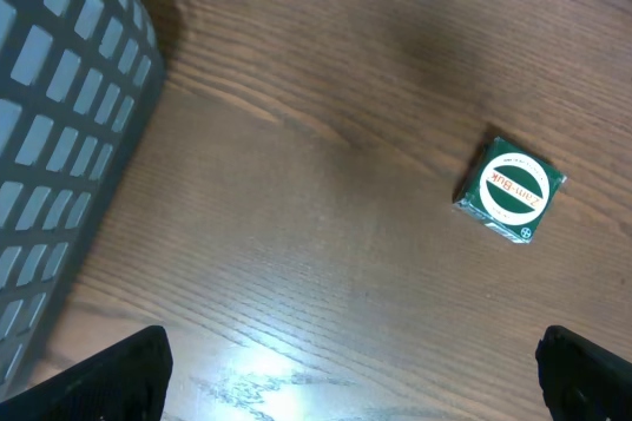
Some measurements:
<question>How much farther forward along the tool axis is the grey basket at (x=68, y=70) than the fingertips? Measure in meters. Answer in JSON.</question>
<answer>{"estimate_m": 0.137}</answer>
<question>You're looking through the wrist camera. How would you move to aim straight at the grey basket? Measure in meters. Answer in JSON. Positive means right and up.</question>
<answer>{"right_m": -0.145, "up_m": 0.053}</answer>
